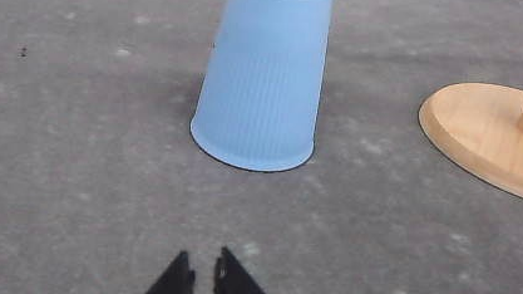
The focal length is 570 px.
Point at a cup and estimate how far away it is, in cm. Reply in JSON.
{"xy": [253, 121], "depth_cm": 34.6}
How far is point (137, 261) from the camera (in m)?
0.281
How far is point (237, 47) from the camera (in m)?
0.334
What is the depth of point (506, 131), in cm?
42.1
